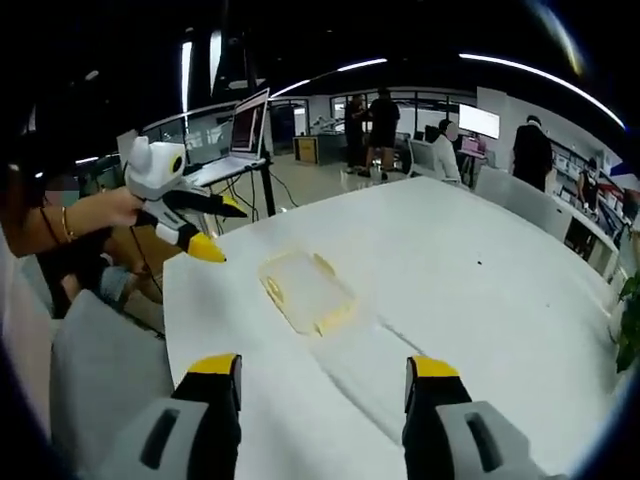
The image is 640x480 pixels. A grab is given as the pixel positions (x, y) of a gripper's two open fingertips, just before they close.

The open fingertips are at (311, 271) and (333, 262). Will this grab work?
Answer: Yes

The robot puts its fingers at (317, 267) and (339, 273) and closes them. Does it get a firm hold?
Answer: No

